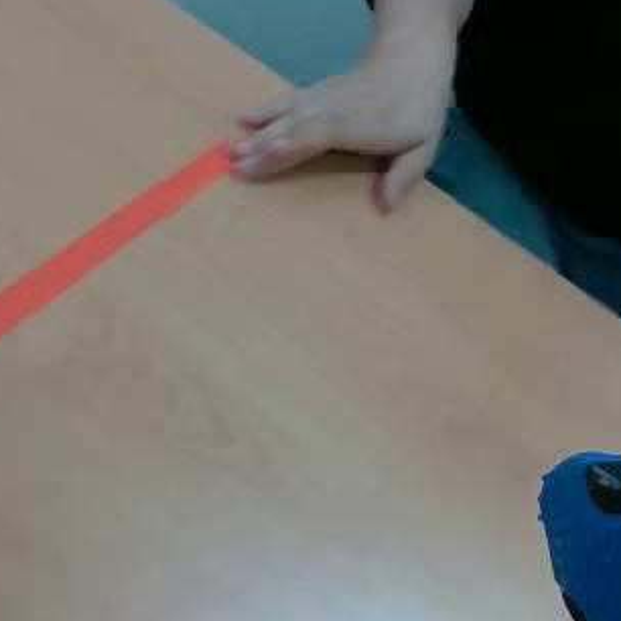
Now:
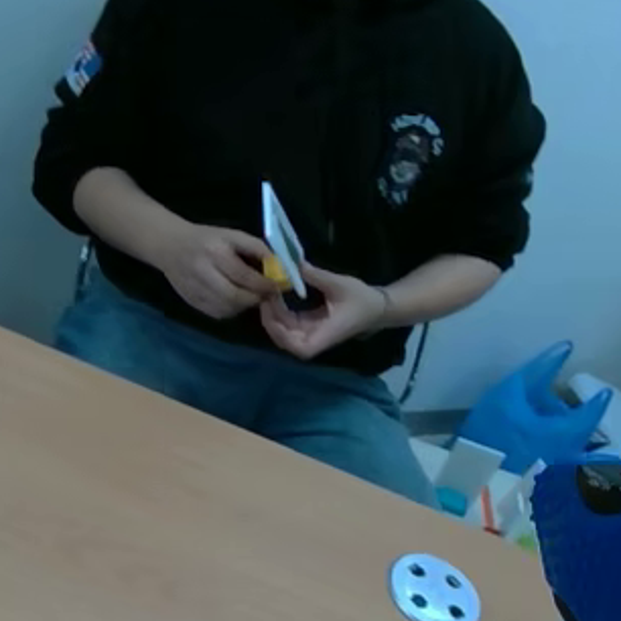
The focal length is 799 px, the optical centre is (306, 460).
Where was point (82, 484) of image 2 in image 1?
[469, 358]
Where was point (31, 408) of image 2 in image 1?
[423, 259]
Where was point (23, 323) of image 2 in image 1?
hidden
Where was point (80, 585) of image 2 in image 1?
[460, 477]
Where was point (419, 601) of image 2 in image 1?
out of view
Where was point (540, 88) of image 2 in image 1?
out of view
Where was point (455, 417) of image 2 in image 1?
out of view
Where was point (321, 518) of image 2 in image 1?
out of view
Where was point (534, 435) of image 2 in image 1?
out of view
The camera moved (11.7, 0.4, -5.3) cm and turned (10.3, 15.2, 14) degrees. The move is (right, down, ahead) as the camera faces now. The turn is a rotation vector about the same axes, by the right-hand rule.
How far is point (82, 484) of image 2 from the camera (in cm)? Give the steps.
Match in image 1: (469, 358)
Lens distortion: small
Without the rotation = (469, 358) rotated by (-10.3, -15.2, -14) degrees = (244, 492)
Parallax in x = 244 − 82 = 162 px
Pixels from centre = 244 − 306 = -62 px
Depth = (focal length × move right − pixels from centre × move ahead) / parallax = (799 × 11.7 − (-62) × (-5.3)) / 162 = (9348.3 − 328.6) / 162 = 9019.7 / 162 = 55.7 cm
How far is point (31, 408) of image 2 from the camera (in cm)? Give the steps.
Match in image 1: (423, 259)
Lens distortion: small
Without the rotation = (423, 259) rotated by (-10.3, -15.2, -14) degrees = (177, 410)
Parallax in x = 177 − 31 = 146 px
Pixels from centre = 177 − 306 = -129 px
Depth = (focal length × move right − pixels from centre × move ahead) / parallax = (799 × 11.7 − (-129) × (-5.3)) / 146 = (9348.3 − 683.7) / 146 = 8664.6 / 146 = 59.3 cm
